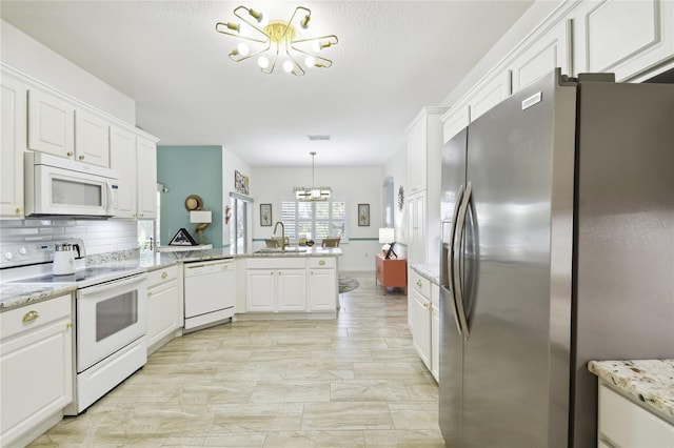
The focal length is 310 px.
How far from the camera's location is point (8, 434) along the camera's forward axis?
1650 millimetres

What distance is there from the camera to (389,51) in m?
2.61

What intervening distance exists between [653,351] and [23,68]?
156 inches

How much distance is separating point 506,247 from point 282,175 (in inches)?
306

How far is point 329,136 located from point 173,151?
2949mm

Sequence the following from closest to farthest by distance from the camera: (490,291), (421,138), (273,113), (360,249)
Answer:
(490,291) < (421,138) < (273,113) < (360,249)

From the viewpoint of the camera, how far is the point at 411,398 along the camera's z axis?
2.30 metres

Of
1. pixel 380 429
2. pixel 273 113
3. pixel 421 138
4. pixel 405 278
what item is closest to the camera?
pixel 380 429

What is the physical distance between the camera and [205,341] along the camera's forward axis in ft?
11.3

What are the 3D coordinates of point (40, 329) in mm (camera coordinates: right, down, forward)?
(-1746, 623, 1834)

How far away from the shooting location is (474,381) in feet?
4.36

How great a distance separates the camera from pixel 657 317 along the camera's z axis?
2.97 ft

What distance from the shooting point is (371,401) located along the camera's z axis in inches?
89.0

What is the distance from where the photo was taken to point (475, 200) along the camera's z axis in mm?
1287

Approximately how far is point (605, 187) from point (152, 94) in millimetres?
4062

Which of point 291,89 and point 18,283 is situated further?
point 291,89

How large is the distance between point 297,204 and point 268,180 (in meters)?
1.02

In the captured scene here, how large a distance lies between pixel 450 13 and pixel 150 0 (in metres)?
1.97

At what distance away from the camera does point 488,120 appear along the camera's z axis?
3.97 feet

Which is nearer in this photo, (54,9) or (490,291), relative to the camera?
(490,291)

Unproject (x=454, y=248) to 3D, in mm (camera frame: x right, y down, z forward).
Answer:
(527, 111, 1397)

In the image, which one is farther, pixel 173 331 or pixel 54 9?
pixel 173 331

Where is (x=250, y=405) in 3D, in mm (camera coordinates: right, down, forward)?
(-621, 1299, 2227)
